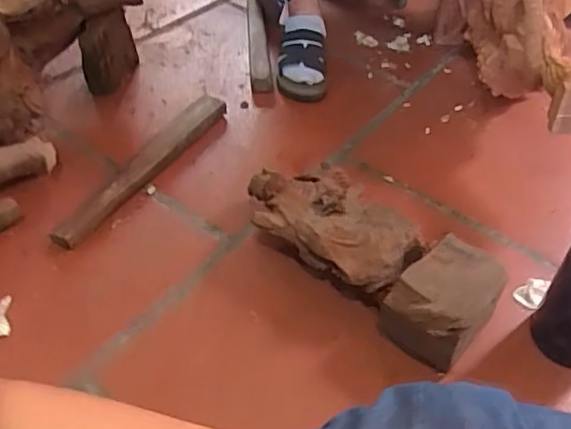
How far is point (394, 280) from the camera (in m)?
0.746
